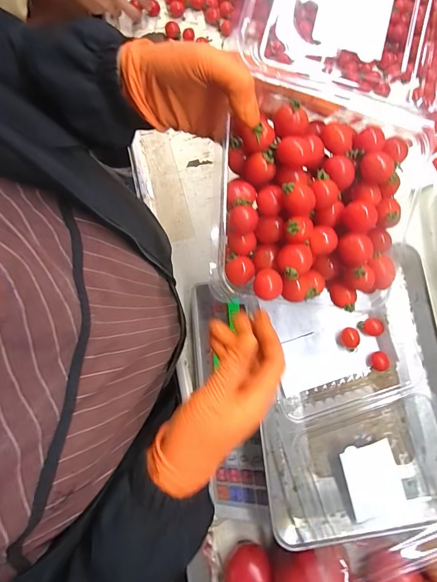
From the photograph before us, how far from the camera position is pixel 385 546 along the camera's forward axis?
38.3 cm

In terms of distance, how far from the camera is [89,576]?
0.27 meters

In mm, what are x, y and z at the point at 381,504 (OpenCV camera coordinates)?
(193, 241, 400)

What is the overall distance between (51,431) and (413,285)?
1.357 feet

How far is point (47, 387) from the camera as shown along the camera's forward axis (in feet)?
0.69

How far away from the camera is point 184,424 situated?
0.840 feet

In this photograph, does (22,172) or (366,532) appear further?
(366,532)

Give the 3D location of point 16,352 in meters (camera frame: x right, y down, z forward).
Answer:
(-0.102, 0.029, 0.196)

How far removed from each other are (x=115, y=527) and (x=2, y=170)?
0.23 meters

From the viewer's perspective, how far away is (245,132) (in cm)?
24.9

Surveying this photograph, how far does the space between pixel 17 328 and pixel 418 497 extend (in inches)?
17.80

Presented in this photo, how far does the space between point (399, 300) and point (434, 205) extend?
0.733ft

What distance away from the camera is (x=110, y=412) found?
253 millimetres

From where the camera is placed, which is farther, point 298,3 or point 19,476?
point 298,3

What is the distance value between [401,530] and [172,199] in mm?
539

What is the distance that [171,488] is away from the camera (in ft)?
0.86

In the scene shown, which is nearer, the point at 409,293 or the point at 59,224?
the point at 59,224

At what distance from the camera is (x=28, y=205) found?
20.2 cm

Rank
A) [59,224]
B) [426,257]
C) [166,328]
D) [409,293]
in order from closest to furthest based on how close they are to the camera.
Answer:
[59,224], [166,328], [409,293], [426,257]

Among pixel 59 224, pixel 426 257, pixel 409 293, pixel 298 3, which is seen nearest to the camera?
pixel 59 224

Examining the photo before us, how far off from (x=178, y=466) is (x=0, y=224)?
0.19 m

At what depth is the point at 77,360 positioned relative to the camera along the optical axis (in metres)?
0.22

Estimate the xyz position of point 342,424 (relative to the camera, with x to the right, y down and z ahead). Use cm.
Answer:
(14.1, 14.4, 38.0)
